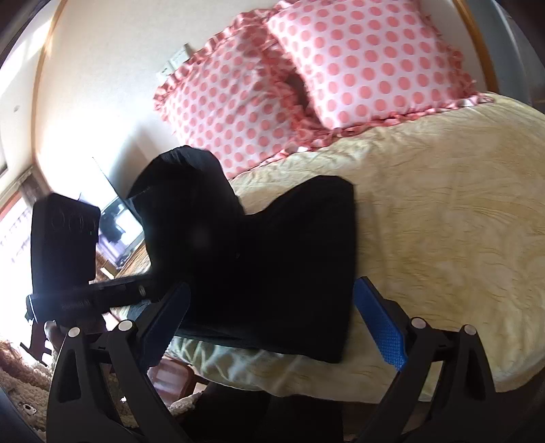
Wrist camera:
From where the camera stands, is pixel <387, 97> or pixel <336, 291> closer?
pixel <336, 291>
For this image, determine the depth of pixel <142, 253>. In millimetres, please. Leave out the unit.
585
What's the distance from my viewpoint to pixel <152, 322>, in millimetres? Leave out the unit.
68
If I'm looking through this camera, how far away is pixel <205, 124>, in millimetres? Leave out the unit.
555
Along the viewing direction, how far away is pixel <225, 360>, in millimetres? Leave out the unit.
148
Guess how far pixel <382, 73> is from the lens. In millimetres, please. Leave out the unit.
297
